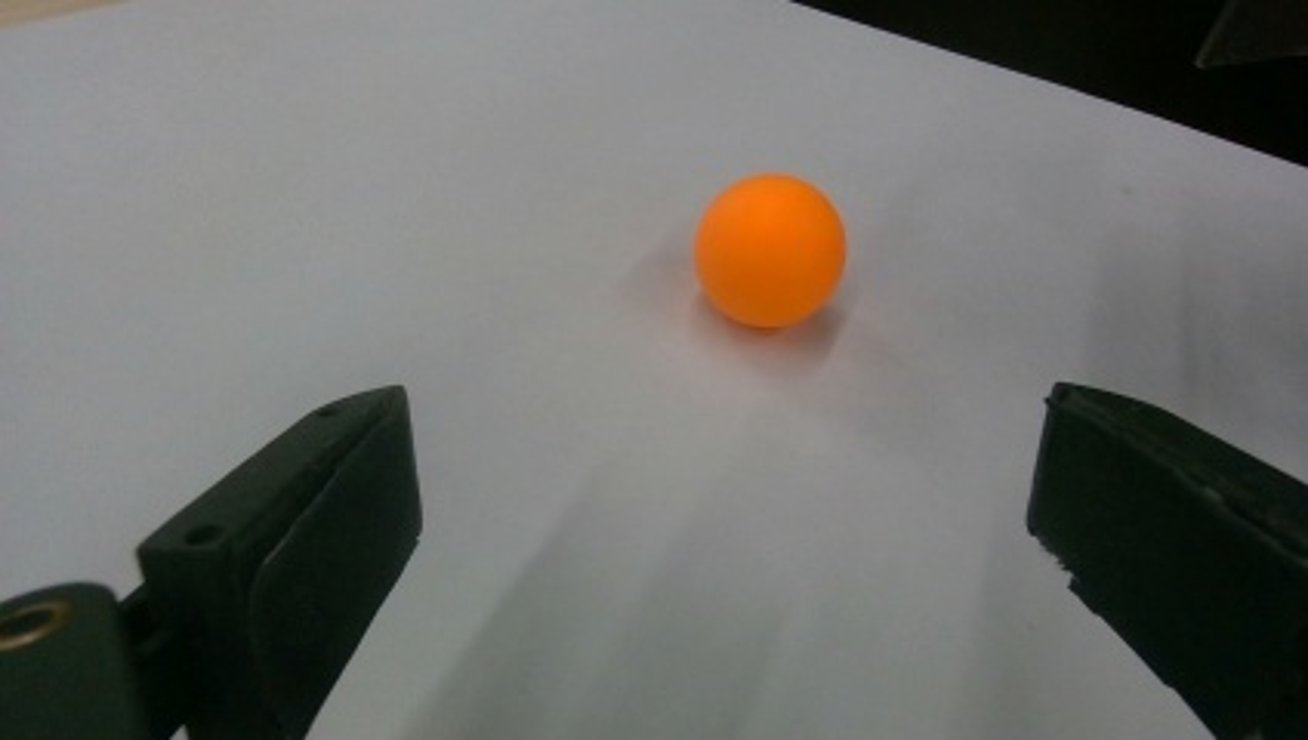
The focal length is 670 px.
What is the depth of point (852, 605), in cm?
13.7
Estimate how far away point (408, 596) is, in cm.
12.9
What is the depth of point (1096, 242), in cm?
24.0
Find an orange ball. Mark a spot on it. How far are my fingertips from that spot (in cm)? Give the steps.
Where the fingertips would meet: at (711, 414), depth ≈ 11.4 cm
Orange ball: at (769, 238), depth ≈ 16.3 cm
Ahead = object depth − fingertip depth = 16.3 − 11.4 = 4.9 cm
Right of the fingertips ≈ 1.8 cm
Down from the fingertips ≈ -3.9 cm
Distance = √(ahead² + right² + down²) = √(4.9² + 1.8² + (-3.9)²) = 6.5 cm
